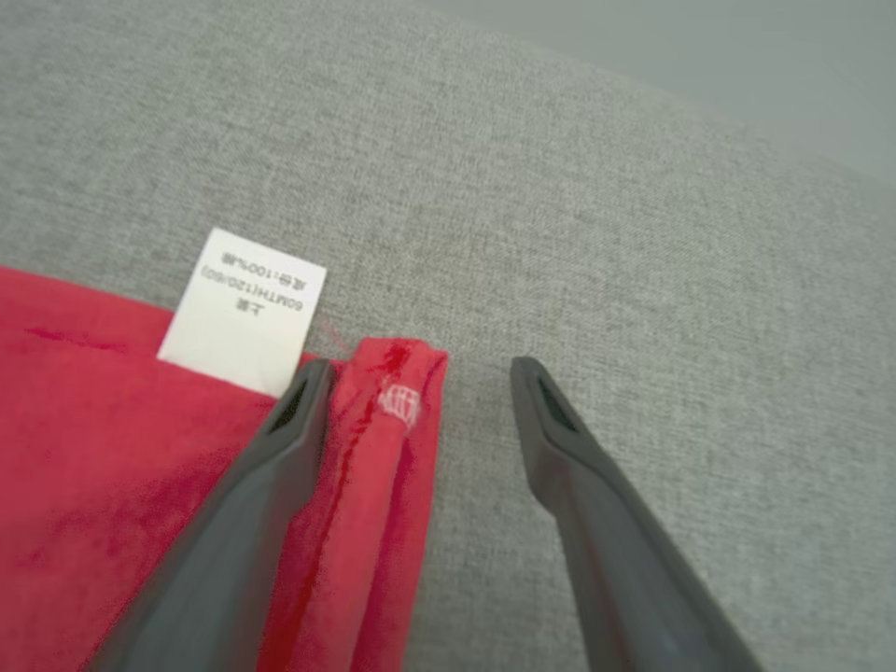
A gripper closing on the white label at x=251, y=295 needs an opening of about 0.026m.
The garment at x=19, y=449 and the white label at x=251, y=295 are 0.048m apart.
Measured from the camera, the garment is 0.075m away.
